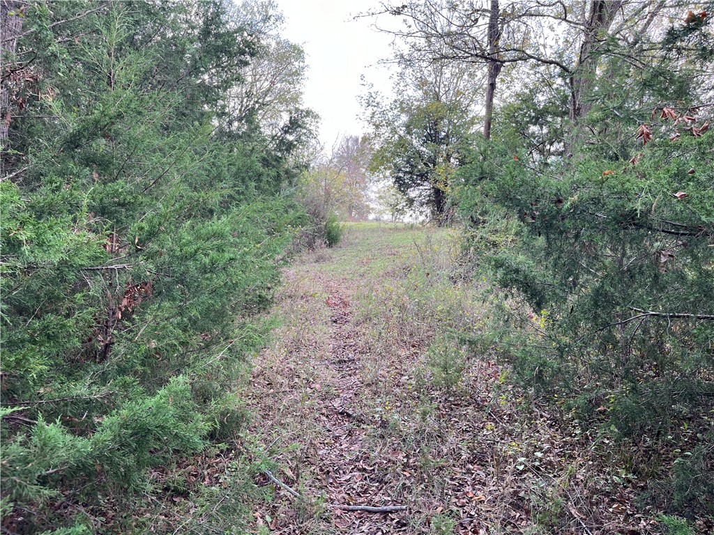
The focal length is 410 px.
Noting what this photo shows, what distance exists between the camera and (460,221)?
946 centimetres

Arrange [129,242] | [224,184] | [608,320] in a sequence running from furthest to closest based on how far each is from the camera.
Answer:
[224,184], [608,320], [129,242]

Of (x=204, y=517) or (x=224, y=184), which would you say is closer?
(x=204, y=517)

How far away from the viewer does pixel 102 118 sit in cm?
286

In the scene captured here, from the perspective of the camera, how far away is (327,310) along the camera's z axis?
25.5ft

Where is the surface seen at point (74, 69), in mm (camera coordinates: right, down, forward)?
(-2617, -1836, 3760)

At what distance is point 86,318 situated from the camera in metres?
2.35

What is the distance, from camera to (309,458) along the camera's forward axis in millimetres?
3803

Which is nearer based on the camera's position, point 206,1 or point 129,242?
point 129,242

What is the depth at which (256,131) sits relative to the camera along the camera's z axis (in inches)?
387

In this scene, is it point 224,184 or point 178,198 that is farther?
point 224,184

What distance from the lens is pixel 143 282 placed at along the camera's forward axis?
2.61 m

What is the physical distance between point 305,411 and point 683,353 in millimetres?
3390

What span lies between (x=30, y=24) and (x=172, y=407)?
3993mm

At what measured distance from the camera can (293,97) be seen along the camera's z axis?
1509cm

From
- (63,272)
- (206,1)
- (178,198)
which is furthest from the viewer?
(206,1)

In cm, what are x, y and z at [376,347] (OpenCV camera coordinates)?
(29, 117, 592)

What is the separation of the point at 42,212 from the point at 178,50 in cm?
586

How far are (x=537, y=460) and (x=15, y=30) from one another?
6.17 m

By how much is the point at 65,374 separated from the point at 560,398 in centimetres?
385

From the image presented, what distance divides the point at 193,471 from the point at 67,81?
12.2 ft

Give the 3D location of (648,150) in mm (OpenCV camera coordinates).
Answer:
(1961, -787, 2736)

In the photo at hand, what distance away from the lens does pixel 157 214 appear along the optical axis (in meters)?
2.57
